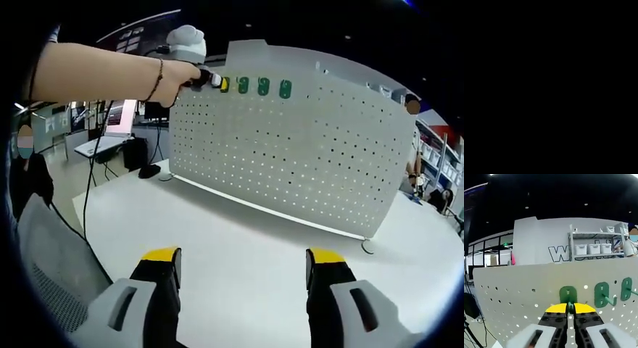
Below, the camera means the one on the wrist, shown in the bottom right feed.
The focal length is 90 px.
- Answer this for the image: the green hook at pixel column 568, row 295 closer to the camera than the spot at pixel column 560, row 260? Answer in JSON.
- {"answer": true}
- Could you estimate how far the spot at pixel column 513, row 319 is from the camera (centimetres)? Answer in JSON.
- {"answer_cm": 13.6}
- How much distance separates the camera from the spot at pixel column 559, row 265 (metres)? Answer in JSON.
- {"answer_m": 0.124}
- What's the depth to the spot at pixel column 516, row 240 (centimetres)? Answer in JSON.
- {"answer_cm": 261.9}
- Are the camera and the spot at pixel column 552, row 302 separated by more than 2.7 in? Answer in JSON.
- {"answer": true}
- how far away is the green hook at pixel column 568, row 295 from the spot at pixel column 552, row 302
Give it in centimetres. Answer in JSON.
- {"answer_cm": 2.7}
